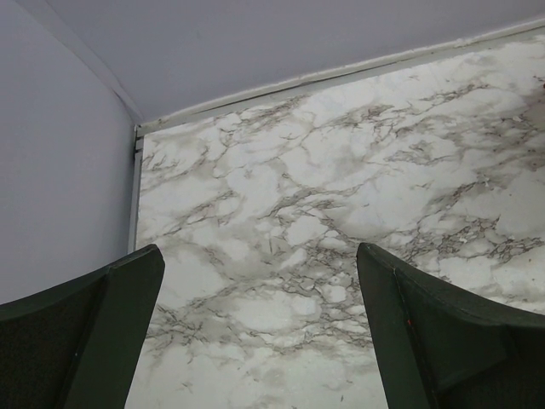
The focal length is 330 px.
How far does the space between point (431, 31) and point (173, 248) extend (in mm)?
544

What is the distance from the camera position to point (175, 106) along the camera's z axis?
63.1 centimetres

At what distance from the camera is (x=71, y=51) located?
50.1 centimetres

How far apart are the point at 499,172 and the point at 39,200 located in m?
0.59

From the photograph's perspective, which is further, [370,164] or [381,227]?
[370,164]

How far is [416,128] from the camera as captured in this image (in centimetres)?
49.9

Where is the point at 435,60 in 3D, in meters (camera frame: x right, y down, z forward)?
(0.266, -0.247, 0.549)

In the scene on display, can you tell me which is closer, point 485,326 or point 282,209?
point 485,326

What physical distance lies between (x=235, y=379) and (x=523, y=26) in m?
0.69

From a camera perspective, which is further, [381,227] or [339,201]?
[339,201]

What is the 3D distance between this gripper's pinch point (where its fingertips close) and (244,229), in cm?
34.4

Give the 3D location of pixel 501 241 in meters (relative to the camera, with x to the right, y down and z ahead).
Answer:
(0.277, 0.040, 0.407)

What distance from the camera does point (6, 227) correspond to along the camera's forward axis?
1.161ft

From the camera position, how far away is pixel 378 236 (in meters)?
0.44

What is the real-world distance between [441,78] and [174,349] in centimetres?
56.7

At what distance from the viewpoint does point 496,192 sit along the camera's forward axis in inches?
17.05

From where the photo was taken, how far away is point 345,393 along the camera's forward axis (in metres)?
0.38

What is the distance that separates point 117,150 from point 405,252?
0.49 m

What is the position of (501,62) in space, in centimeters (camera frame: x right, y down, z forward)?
(35.3, -22.8, 51.5)

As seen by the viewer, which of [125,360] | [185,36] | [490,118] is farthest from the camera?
[185,36]

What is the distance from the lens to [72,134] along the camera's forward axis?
47.6cm

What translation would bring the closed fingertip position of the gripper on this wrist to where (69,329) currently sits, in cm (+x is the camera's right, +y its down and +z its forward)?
(-4.3, 1.1, -6.9)

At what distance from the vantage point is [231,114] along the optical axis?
59.4 centimetres

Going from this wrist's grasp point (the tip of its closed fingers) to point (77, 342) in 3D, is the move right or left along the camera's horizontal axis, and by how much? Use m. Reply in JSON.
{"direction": "left", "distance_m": 0.043}

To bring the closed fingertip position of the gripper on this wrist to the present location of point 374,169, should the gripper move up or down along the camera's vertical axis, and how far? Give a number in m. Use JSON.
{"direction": "up", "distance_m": 0.077}

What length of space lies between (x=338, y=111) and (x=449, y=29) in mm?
229

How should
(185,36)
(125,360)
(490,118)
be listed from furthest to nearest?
(185,36)
(490,118)
(125,360)
